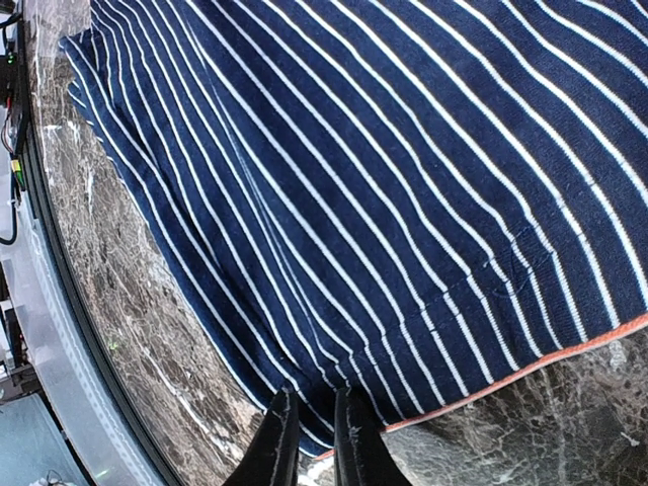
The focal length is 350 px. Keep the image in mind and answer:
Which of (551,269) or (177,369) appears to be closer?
(551,269)

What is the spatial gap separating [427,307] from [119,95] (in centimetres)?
15.6

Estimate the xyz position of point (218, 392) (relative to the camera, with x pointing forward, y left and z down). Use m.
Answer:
(0.140, 0.043, 0.066)

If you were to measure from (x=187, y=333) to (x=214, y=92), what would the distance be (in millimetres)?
101

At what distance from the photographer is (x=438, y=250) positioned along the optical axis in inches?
2.98

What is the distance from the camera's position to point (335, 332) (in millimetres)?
93

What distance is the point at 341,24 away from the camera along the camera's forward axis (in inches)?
2.96

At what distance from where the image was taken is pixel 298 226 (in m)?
0.093

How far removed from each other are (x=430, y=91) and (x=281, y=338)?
8.2 cm

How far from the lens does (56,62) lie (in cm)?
19.9

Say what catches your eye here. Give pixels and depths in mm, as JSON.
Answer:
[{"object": "orange-trimmed hem", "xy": [527, 370], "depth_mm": 69}]

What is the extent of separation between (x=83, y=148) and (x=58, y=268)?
137 mm

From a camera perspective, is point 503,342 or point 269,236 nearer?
point 503,342

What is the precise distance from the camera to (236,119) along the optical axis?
3.85 inches

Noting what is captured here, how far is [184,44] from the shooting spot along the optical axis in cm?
10.6

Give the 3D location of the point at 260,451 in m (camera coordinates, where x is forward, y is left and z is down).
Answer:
(0.064, 0.011, 0.044)

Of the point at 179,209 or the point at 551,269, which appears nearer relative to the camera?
the point at 551,269

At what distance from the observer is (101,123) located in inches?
5.70
